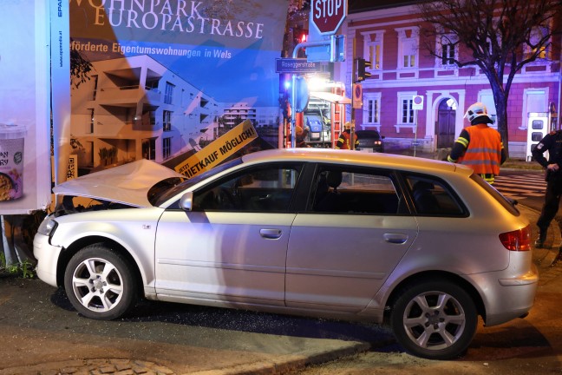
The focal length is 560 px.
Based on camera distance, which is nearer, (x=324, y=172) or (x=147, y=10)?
(x=324, y=172)

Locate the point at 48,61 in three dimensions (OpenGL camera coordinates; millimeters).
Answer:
(-2625, 1422, -6262)

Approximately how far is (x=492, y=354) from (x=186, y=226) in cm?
272

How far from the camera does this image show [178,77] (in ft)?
27.0

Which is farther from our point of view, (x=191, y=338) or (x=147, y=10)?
(x=147, y=10)

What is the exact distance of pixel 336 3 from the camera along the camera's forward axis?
1027cm

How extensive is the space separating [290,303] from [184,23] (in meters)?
5.07

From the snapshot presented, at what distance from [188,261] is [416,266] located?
186 centimetres

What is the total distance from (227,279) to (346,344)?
3.64 feet

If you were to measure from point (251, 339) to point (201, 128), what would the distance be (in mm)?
4552

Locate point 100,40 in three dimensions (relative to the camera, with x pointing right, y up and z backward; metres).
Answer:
(-2.46, 2.00, -7.55)

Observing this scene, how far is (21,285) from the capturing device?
5.95 meters

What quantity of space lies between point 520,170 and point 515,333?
20280mm

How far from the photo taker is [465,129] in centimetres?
709

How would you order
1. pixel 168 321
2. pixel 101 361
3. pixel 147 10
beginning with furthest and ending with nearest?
1. pixel 147 10
2. pixel 168 321
3. pixel 101 361

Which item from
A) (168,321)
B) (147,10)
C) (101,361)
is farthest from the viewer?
(147,10)

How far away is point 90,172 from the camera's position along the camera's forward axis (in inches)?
302

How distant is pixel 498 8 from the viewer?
1092 inches

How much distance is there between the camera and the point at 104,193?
5.08m

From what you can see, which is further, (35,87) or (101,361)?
(35,87)

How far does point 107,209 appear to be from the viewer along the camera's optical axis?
5.08 m

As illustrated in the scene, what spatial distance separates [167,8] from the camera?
313 inches

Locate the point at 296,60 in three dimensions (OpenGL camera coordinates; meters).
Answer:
(0.24, 1.97, -8.63)
